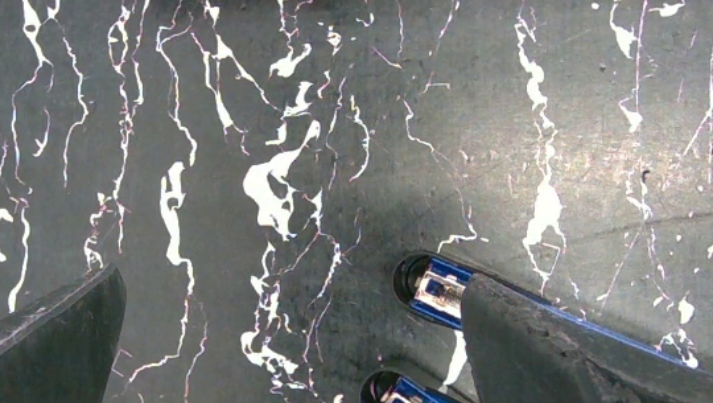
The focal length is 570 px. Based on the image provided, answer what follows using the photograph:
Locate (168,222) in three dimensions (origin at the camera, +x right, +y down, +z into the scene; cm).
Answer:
(-9.7, 1.1, 28.6)

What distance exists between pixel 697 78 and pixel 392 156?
12.8 cm

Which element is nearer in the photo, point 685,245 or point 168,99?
point 685,245

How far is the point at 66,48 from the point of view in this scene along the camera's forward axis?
0.296 metres

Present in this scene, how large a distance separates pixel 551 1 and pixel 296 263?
0.536ft

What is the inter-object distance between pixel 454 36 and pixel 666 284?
0.139 metres

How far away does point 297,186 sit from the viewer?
0.903 ft

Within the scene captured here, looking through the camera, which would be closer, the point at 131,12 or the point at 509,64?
the point at 509,64

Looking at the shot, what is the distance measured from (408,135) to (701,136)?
0.391 feet

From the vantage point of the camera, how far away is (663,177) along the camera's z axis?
0.823ft

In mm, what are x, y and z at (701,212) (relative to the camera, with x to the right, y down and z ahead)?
(141, 5, 249)

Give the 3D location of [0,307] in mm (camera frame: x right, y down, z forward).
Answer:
(-201, 60, 302)

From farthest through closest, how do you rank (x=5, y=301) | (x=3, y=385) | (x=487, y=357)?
(x=5, y=301) → (x=487, y=357) → (x=3, y=385)

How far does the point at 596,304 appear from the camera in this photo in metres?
0.254

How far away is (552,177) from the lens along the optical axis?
25.8 centimetres

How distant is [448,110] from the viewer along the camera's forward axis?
265 mm

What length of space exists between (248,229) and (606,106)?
17.0 cm

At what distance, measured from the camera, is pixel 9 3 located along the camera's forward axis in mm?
302

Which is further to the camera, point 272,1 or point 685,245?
point 272,1

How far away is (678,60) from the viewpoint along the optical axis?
25.1 centimetres

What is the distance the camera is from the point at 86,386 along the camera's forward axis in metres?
0.118

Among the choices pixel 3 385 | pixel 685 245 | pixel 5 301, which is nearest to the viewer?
pixel 3 385

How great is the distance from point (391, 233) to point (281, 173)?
0.197ft
